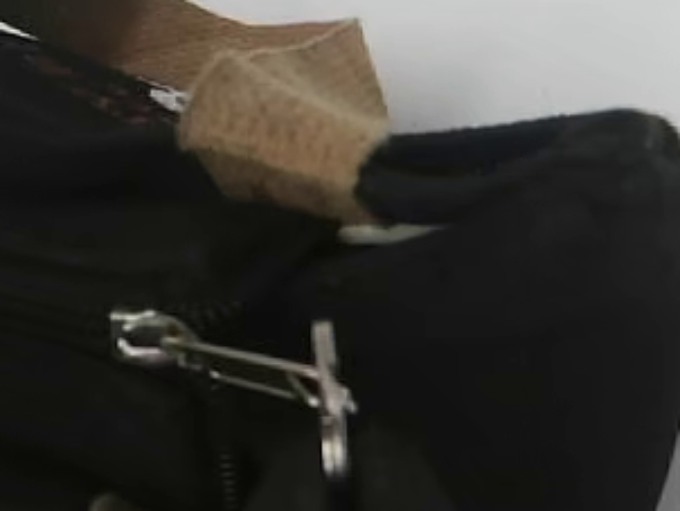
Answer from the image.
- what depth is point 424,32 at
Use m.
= 0.333
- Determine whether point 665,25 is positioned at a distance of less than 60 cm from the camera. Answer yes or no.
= Yes
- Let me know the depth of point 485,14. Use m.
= 0.328
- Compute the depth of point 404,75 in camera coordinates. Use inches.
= 13.1
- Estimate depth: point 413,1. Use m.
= 0.336
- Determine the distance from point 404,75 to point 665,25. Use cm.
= 7.5
